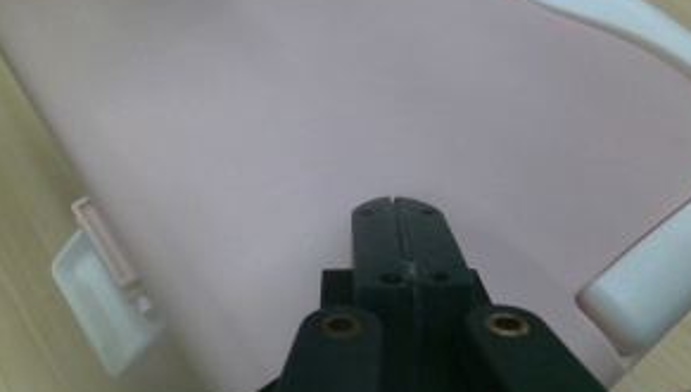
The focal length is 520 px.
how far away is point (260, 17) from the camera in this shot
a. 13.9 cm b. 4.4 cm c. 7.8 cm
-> a
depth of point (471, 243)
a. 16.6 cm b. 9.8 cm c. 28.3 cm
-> b
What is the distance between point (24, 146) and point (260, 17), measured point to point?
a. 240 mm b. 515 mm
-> a
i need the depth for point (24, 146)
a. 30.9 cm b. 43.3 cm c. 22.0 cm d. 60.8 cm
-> a
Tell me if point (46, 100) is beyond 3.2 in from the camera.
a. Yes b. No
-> a
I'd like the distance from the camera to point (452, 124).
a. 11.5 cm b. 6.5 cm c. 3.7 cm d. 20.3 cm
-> a
